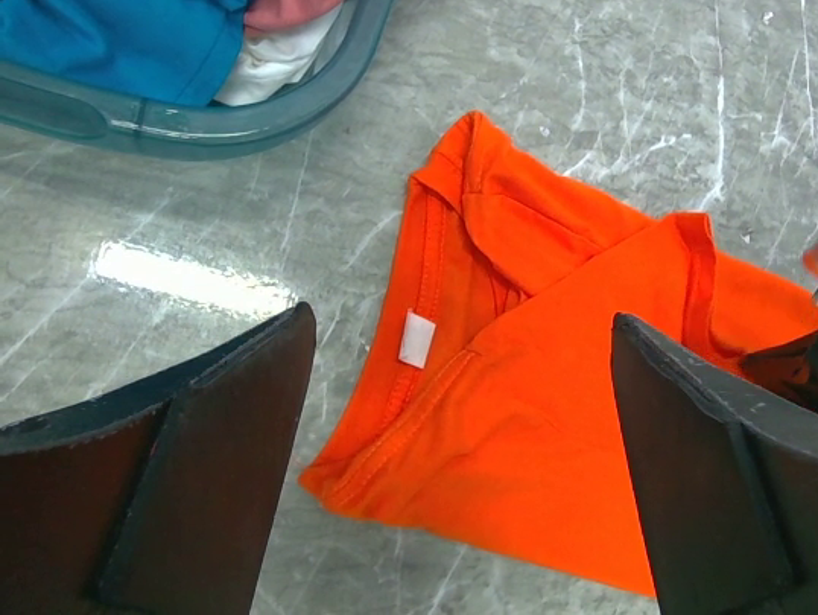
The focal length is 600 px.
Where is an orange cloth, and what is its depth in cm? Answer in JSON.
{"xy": [488, 448], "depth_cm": 31.8}
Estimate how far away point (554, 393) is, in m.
0.346
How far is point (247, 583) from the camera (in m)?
0.111
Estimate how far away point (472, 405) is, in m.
0.312
